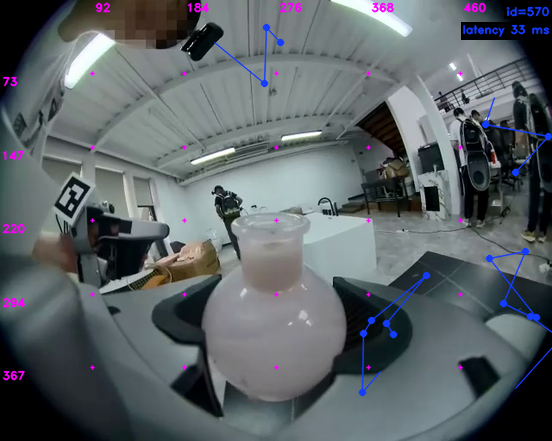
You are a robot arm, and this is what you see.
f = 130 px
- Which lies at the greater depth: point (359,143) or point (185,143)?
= point (359,143)
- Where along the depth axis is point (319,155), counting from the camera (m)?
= 4.20
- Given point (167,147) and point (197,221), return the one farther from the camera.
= point (197,221)
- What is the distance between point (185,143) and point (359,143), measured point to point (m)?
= 5.73
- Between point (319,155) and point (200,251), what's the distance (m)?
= 4.52
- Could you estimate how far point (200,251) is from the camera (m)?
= 2.12
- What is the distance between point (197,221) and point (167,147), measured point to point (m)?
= 2.57
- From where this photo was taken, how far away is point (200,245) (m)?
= 2.20
